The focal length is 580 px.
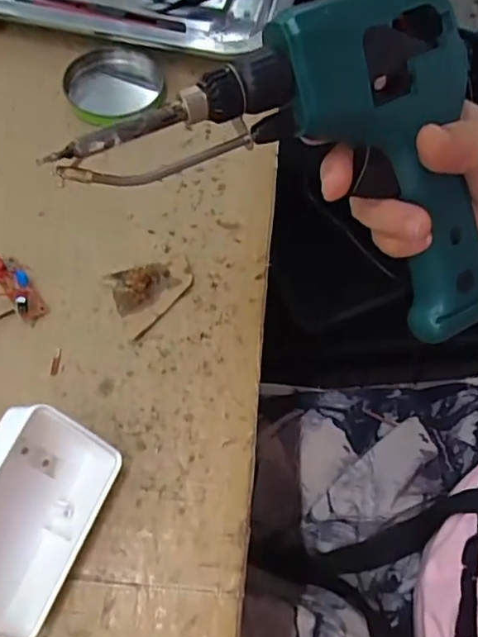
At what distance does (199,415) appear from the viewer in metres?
0.302

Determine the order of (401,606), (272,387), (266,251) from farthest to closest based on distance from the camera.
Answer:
(272,387)
(401,606)
(266,251)

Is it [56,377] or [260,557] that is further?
[260,557]

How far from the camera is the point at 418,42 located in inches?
10.17

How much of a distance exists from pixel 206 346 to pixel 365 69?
0.514 feet

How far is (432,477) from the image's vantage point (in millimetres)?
451

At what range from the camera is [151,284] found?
1.110 feet

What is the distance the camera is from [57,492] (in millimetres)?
275

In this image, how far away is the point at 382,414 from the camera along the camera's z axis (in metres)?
0.494

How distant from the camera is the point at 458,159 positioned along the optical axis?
261 mm

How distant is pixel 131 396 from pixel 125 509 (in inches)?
2.32

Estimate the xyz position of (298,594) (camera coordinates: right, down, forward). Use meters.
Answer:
(0.049, 0.227, 0.463)

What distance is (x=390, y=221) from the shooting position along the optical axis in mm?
278

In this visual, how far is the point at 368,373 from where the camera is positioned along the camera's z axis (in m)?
1.068

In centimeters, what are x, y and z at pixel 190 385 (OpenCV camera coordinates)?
(-2.6, 3.6, 31.1)

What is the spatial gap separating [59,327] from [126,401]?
60 millimetres

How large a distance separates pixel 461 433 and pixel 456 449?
0.098 ft

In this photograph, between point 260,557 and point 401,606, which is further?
point 260,557

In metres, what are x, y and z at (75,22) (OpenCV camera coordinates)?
(-0.113, -0.204, 0.421)

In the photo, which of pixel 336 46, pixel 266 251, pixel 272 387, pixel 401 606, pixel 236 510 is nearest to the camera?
pixel 336 46

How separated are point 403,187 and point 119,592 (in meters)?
0.230

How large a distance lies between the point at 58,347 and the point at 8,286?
46 millimetres

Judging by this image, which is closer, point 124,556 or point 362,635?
point 124,556
